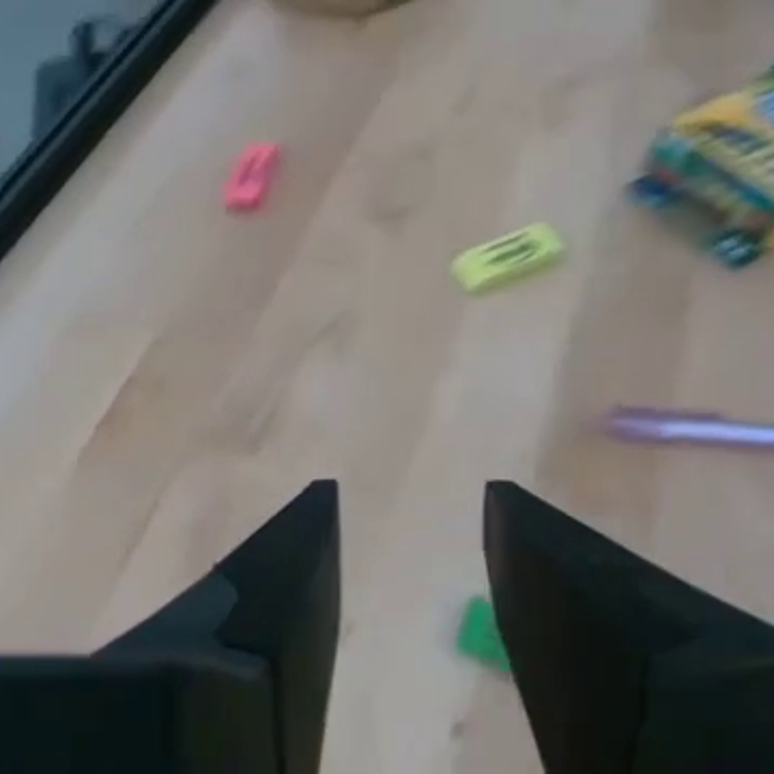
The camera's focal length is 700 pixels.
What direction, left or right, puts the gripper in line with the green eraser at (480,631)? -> right
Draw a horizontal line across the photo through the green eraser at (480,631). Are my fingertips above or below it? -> above
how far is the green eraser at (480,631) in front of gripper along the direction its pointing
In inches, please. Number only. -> 3.9
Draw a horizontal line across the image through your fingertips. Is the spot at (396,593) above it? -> no
